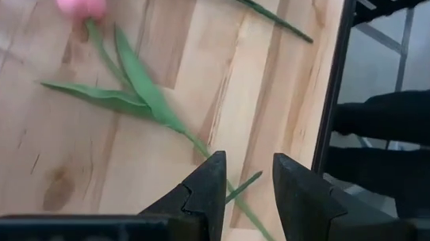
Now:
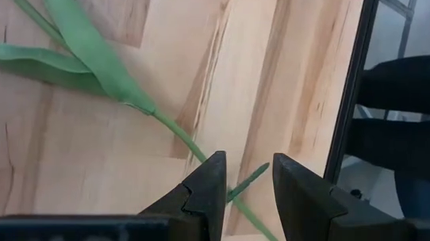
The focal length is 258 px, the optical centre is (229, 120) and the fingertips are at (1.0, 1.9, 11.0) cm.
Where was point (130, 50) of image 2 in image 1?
[169, 91]
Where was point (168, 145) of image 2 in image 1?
[190, 156]
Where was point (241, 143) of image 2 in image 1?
[242, 155]
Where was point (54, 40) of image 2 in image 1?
[124, 85]
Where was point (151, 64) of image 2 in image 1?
[181, 100]
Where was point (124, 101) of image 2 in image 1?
[166, 124]
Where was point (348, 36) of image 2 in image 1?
[323, 79]
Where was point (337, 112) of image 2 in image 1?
[316, 138]
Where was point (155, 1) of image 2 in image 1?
[185, 59]
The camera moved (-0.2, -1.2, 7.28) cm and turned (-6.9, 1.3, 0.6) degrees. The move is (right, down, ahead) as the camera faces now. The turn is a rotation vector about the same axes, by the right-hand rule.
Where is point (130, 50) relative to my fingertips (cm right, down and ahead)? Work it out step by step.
Match in image 1: (169, 91)
Lens distortion: small
Corrected for the turn = (169, 91) rotated by (6.9, -1.3, -0.6) degrees = (161, 59)
Parallax in x = 161 - 130 = 31 px
Pixels from centre = 161 - 229 = -68 px
Depth = (focal length * move right - pixels from centre * move ahead) / parallax = (258 * (-0.2) - (-68) * 7.28) / 31 = (-51.6 - (-495.04)) / 31 = 443.44 / 31 = 14.3 cm
Right of the camera = (x - centre x) * depth / focal length = (130 - 229) * 14.3 / 258 = -5.5 cm
Down from the camera = (y - centre y) * depth / focal length = (50 - 120) * 14.3 / 258 = -3.9 cm
Offset = (right, down, depth) - fingertips = (-5.5, -3.9, 14.3) - (1.0, 1.9, 11.0) = (-6.5, -5.8, 3.3) cm
Between the fingers? no
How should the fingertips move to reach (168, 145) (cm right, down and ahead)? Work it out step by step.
Match in image 1: (190, 156)
Lens distortion: small
Corrected for the turn = (190, 156) rotated by (6.9, -1.3, -0.6) degrees = (185, 125)
Parallax in y = 125 - 145 = -20 px
Pixels from centre = 125 - 120 = 5 px
Depth = (focal length * move down - pixels from centre * move ahead) / parallax = (258 * (-1.2) - 5 * 7.28) / (-20) = (-309.6 - 36.4) / (-20) = -346 / (-20) = 17.3 cm
Right of the camera = (x - centre x) * depth / focal length = (168 - 229) * 17.3 / 258 = -4.1 cm
Down from the camera = (y - centre y) * depth / focal length = (145 - 120) * 17.3 / 258 = 1.7 cm
Offset = (right, down, depth) - fingertips = (-4.1, 1.7, 17.3) - (1.0, 1.9, 11.0) = (-5.1, -0.2, 6.3) cm
Between the fingers? no
